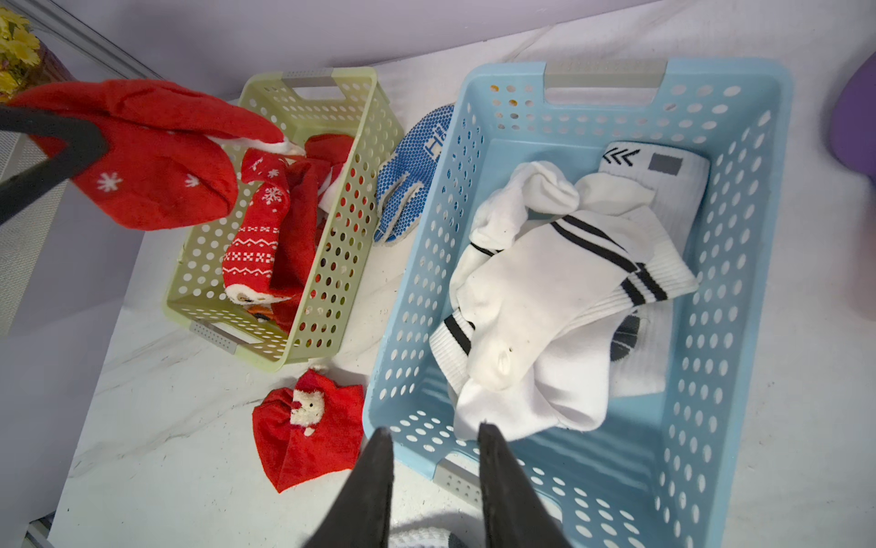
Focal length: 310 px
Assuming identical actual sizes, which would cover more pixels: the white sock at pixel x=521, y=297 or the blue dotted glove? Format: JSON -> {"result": "the white sock"}
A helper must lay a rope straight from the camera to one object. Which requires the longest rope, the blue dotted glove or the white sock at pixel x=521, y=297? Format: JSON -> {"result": "the blue dotted glove"}
